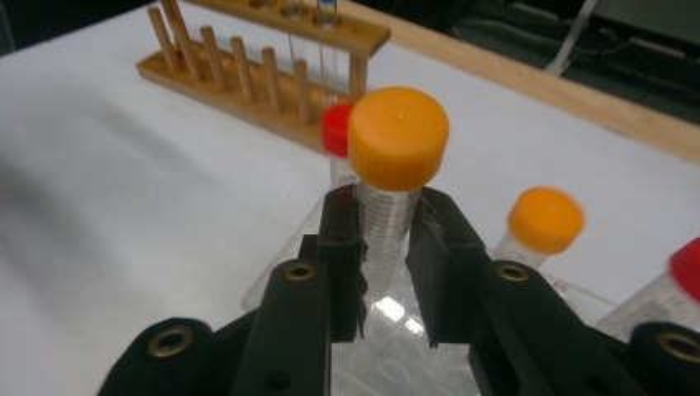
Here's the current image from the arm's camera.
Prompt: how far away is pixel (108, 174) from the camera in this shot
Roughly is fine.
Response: 28cm

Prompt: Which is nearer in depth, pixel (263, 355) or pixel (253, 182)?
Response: pixel (263, 355)

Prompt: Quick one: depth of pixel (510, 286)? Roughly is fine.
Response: 7cm

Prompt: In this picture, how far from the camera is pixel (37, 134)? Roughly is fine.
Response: 30cm

